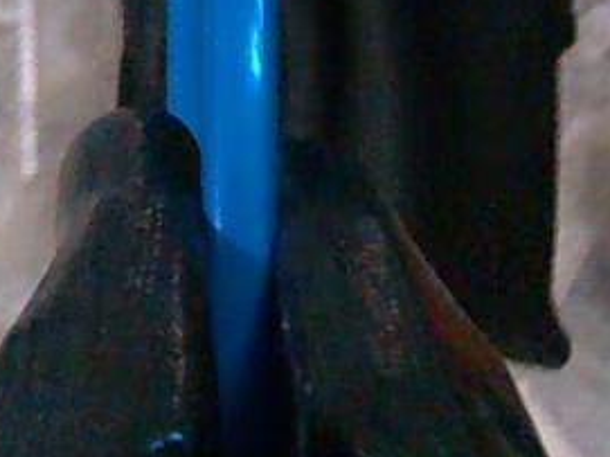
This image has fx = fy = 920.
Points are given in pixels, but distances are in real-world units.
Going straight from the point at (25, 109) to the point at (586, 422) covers 24 in.
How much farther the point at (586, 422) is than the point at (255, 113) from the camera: 30 in.
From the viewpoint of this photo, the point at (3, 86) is 43 in away.
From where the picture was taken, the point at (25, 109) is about 38 in away.
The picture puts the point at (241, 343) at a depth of 3 in.
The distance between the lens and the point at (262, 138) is 3 in.
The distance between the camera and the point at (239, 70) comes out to 3 in.
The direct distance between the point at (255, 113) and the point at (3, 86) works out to 43 in.
